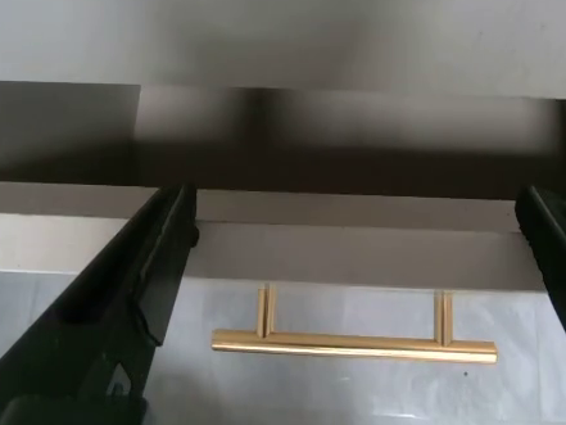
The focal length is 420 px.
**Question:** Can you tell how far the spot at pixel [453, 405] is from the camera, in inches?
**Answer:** ~23.5 in

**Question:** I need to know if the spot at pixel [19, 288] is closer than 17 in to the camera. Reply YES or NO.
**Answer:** NO

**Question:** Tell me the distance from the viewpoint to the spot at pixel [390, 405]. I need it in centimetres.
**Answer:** ~60.6 cm

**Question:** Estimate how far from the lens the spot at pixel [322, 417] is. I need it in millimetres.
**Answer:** ~613 mm

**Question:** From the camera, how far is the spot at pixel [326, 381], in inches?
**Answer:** ~24.5 in

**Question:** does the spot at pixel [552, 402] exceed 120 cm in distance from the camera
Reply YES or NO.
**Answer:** NO

